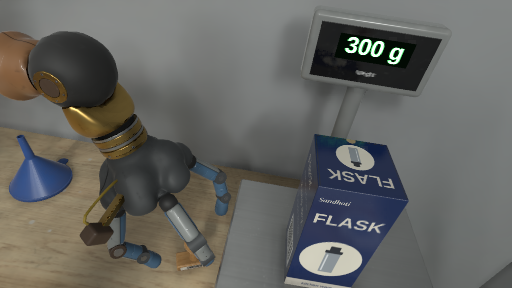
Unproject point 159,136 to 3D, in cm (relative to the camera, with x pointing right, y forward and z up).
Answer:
(-23.8, 71.0, 1.8)

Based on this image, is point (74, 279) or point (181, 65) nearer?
point (74, 279)

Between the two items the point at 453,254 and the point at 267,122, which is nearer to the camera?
the point at 267,122

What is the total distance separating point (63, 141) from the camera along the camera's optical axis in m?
0.738

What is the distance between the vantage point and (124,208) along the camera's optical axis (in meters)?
0.348

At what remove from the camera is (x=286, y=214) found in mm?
503

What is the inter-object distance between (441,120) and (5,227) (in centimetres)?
86.8

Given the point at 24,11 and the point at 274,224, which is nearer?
the point at 274,224

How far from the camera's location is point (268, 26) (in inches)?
20.38

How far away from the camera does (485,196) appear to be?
2.252ft

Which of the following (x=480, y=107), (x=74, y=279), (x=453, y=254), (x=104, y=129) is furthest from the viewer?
(x=453, y=254)

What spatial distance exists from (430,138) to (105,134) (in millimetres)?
611

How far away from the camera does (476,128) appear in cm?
58.3

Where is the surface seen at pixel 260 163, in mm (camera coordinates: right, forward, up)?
(11, 719, -49)

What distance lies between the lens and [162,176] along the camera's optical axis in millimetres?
360

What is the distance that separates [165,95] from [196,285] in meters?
0.389

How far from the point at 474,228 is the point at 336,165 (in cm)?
68.8

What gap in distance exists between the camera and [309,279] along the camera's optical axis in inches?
15.44

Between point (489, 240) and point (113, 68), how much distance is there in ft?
3.189

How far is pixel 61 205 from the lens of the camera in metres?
0.589

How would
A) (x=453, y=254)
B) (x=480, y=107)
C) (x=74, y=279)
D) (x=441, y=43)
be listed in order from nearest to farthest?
(x=441, y=43) → (x=74, y=279) → (x=480, y=107) → (x=453, y=254)

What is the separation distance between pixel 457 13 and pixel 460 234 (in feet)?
1.954

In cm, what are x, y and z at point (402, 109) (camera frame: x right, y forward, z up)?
(29.5, 58.0, 6.9)
